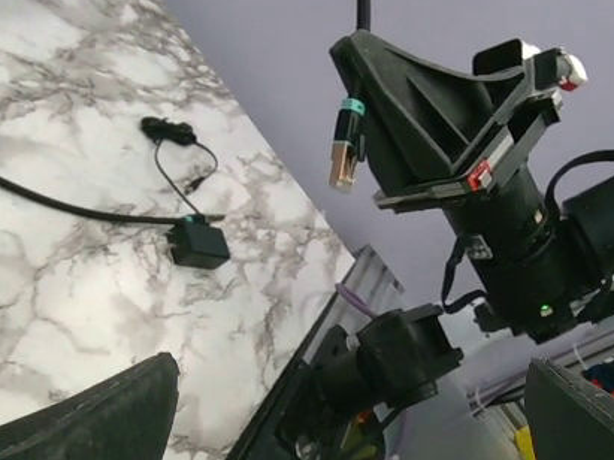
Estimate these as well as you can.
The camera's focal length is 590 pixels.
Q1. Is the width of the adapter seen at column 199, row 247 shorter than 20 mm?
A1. Nope.

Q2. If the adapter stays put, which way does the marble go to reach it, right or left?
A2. Right.

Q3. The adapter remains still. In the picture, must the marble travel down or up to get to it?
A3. Down.

